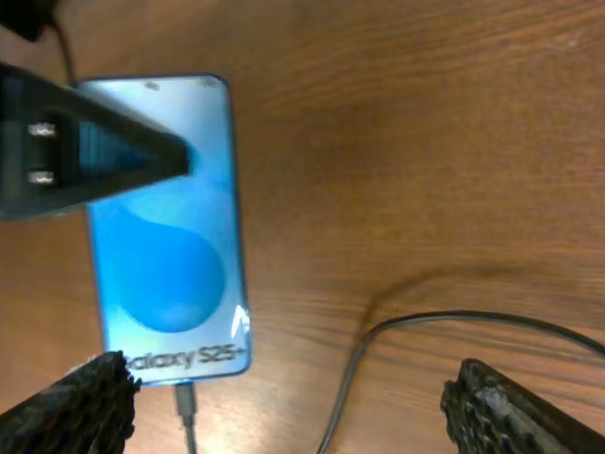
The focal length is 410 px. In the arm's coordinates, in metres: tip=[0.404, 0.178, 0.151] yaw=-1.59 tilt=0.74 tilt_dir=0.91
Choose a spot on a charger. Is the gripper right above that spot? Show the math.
Charger: pixel (513, 319)
Going straight down, the gripper lands at: (467, 287)
Error right in the image ~ 0.023 m
Error up in the image ~ -0.014 m
Image right, in the arm's axes = (cos(yaw), sin(yaw)) = (cos(-1.59), sin(-1.59)) = (-0.019, -1.000)
Image up, in the arm's axes = (-sin(yaw), cos(yaw)) = (1.000, -0.019)
Move = error right * image right + error up * image up = 0.023 * (-0.019, -1.000) + (-0.014) * (1.000, -0.019) = (-0.014, -0.023) m
Goal = tip + move = (0.404, 0.178) + (-0.014, -0.023) = (0.390, 0.155) m
Distance to move = sqrt((-0.014)**2 + (-0.023)**2) = 0.027 m
Lined up (within 0.02 m)? 0.027 >= 0.02, so no
